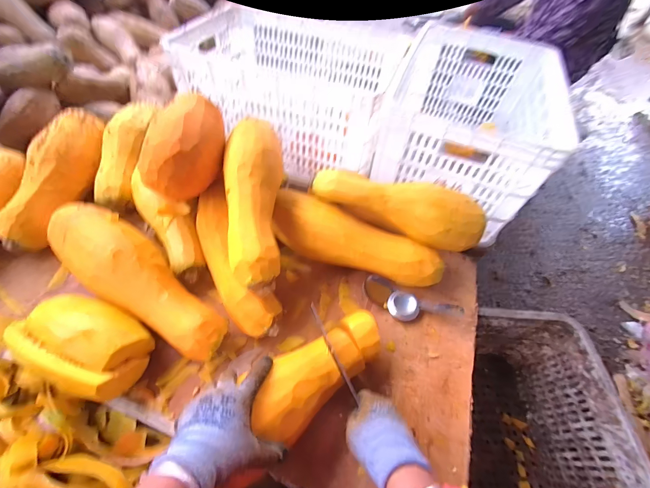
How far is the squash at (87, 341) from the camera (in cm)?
49.8
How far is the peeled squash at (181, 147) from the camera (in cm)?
58.7
